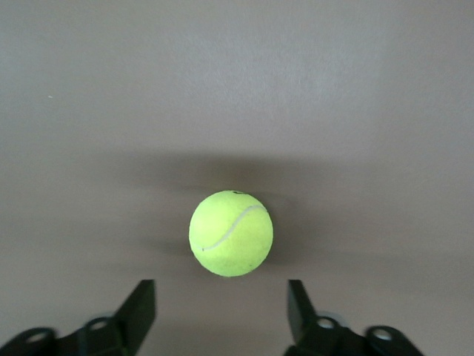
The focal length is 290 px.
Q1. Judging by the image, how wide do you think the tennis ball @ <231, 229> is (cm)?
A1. 6.5 centimetres

